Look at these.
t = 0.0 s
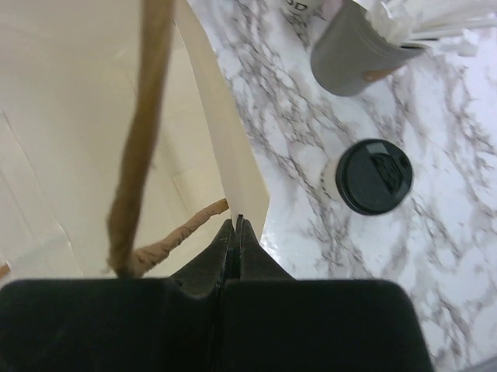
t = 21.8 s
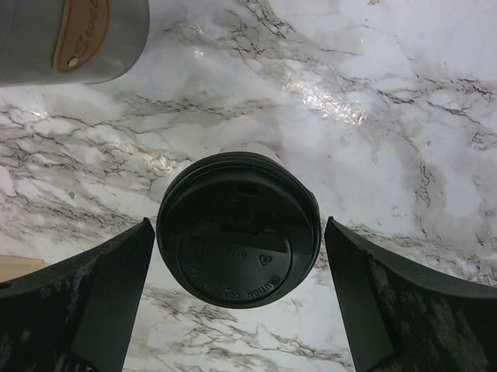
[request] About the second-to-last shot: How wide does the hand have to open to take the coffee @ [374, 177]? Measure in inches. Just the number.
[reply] 3.4
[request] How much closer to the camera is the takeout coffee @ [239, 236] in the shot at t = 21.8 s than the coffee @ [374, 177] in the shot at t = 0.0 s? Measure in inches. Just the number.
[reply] 7.4
